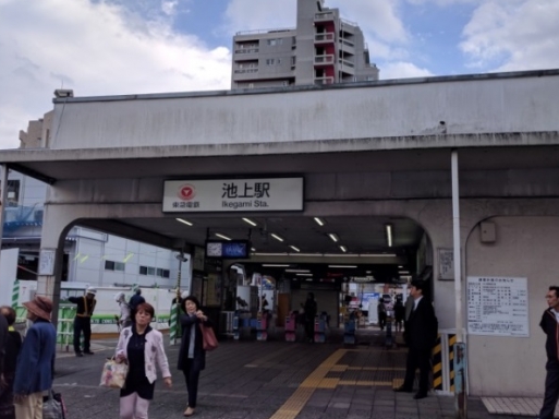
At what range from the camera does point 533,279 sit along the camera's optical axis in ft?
27.4

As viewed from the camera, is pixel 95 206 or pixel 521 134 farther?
pixel 95 206

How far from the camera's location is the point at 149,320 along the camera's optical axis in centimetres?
539

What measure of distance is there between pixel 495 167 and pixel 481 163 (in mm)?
393

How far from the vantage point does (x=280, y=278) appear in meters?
31.7

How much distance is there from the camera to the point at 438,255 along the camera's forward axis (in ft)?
28.5

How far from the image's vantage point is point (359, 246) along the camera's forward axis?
16793 mm

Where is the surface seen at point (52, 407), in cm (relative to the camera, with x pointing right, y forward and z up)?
(-219, 515, -191)

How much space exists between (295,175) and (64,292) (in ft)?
55.4

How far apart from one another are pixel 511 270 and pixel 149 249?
122 feet

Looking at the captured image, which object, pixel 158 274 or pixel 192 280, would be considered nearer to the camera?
pixel 192 280

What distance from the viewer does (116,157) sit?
340 inches

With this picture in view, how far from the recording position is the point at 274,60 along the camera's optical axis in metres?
68.9

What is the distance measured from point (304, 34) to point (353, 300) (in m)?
34.1

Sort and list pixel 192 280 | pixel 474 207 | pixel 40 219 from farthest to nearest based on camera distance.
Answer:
pixel 40 219, pixel 192 280, pixel 474 207

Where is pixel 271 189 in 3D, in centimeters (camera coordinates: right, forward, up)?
(-13, 933, 35)

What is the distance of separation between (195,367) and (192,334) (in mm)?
418

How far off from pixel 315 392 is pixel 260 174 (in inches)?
148

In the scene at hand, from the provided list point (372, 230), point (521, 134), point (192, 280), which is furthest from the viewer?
point (192, 280)

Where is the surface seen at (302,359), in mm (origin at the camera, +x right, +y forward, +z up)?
(565, 13191, -3703)

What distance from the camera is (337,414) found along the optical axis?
704cm

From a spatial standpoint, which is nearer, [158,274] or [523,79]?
[523,79]

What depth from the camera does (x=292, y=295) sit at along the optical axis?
2737 cm
